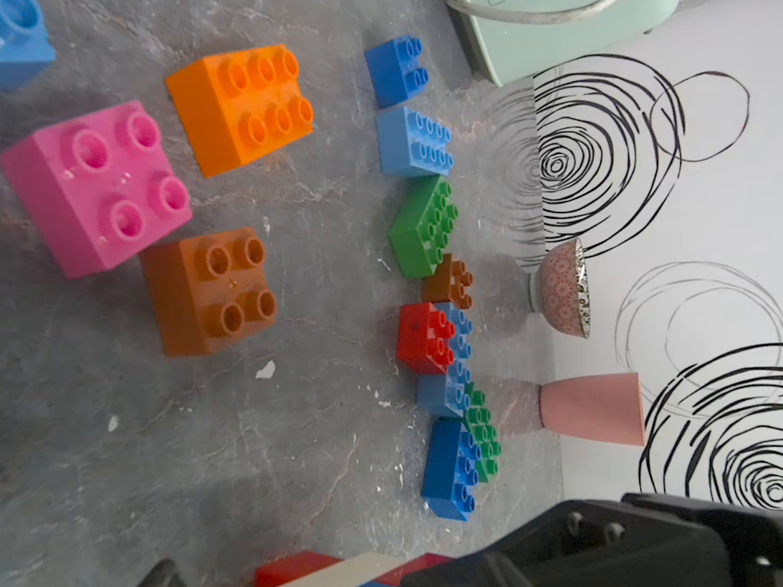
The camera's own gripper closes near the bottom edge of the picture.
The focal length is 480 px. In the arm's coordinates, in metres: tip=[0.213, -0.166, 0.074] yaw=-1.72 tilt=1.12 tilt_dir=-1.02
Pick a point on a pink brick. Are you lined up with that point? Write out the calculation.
Pink brick: at (97, 184)
Going straight down, the gripper lands at: (122, 518)
Gap right in the picture ≈ -0.024 m
Gap up in the picture ≈ 0.077 m
Picture right, in the arm's axes = (cos(yaw), sin(yaw)) = (cos(-1.72), sin(-1.72)) = (-0.149, -0.989)
Picture up, in the arm's axes = (-sin(yaw), cos(yaw)) = (0.989, -0.149)
Move = gap right · picture right + gap up · picture up = -0.024 · (-0.149, -0.989) + 0.077 · (0.989, -0.149) = (0.080, 0.012) m
Goal = tip + move = (0.213, -0.166) + (0.080, 0.012) = (0.293, -0.154) m
Length of the move = √(0.080² + 0.012²) = 0.081 m
Lined up (within 0.02 m)? 0.081 ≥ 0.02, so no
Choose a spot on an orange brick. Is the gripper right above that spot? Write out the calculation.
Orange brick: at (244, 109)
Going straight down, the gripper lands at: (122, 518)
Gap right in the picture ≈ 0.025 m
Gap up in the picture ≈ 0.117 m
Picture right, in the arm's axes = (cos(yaw), sin(yaw)) = (cos(-1.72), sin(-1.72)) = (-0.149, -0.989)
Picture up, in the arm's axes = (-sin(yaw), cos(yaw)) = (0.989, -0.149)
Move = gap right · picture right + gap up · picture up = 0.025 · (-0.149, -0.989) + 0.117 · (0.989, -0.149) = (0.112, -0.042) m
Goal = tip + move = (0.213, -0.166) + (0.112, -0.042) = (0.325, -0.208) m
Length of the move = √(0.112² + (-0.042)²) = 0.120 m
Lined up (within 0.02 m)? 0.120 ≥ 0.02, so no
